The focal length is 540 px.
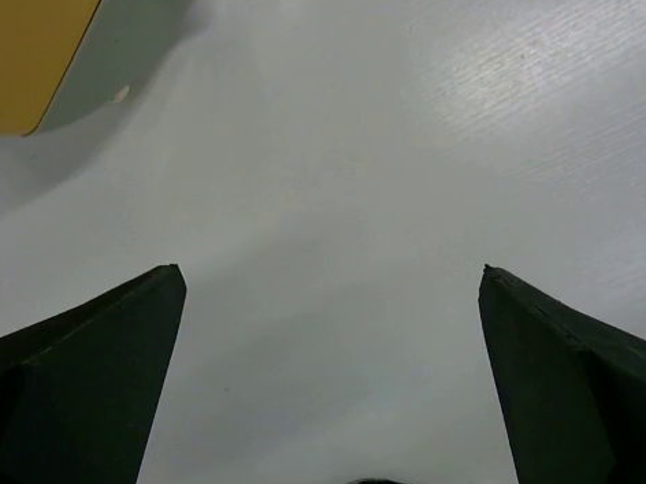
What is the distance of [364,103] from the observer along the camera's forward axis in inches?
13.08

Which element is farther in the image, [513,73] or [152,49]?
[152,49]

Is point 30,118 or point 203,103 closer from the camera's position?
point 30,118

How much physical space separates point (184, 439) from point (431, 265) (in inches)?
8.22

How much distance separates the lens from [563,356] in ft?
0.297

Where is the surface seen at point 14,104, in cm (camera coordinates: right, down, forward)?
(-13.7, -6.1, 24.1)

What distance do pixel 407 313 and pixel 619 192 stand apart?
0.152 meters

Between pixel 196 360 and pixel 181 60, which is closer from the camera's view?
pixel 181 60

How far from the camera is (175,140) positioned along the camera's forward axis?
0.353 m

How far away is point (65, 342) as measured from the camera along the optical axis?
0.095 meters

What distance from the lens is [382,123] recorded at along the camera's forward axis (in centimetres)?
33.2

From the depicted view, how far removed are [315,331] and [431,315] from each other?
3.02 inches

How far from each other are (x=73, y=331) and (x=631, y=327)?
333mm

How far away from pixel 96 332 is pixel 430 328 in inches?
10.61

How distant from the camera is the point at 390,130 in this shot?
332 millimetres

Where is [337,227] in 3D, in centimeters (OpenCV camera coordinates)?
(1.0, -0.9, 34.6)

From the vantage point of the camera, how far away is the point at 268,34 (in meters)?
0.335

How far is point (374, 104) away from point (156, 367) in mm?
239

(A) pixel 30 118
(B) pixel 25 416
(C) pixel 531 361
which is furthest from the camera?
(A) pixel 30 118

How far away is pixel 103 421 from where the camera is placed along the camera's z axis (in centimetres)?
10.8

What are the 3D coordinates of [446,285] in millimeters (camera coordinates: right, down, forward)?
(79, 27, 341)

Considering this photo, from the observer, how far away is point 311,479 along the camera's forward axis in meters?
0.373

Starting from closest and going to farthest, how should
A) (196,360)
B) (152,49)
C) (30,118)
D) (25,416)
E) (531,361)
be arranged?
1. (25,416)
2. (531,361)
3. (30,118)
4. (152,49)
5. (196,360)
